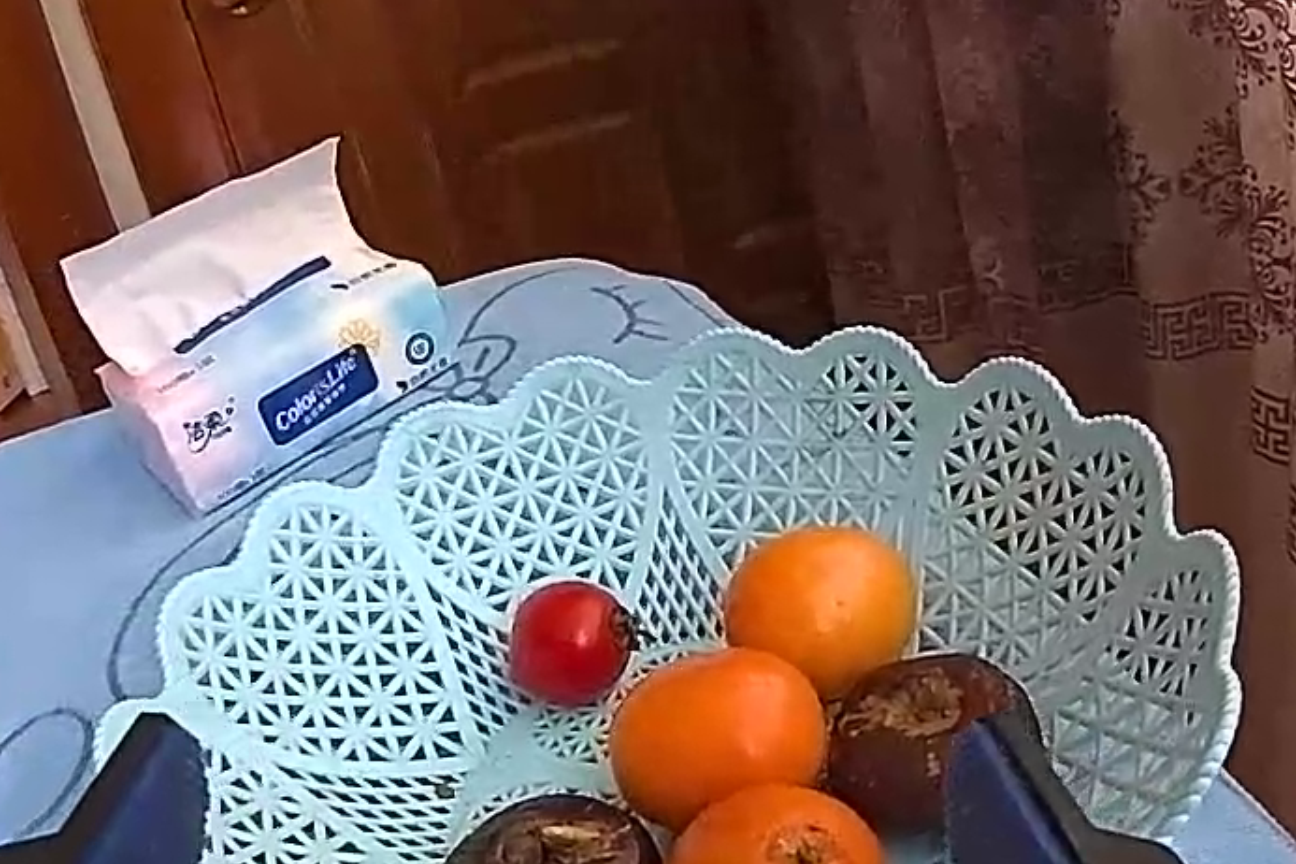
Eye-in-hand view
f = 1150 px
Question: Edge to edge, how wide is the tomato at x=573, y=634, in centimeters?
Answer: 2.9

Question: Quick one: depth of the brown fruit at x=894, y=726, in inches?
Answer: 7.9

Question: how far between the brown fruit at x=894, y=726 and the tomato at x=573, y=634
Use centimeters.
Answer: 8.1

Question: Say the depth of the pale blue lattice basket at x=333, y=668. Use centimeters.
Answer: 26.2

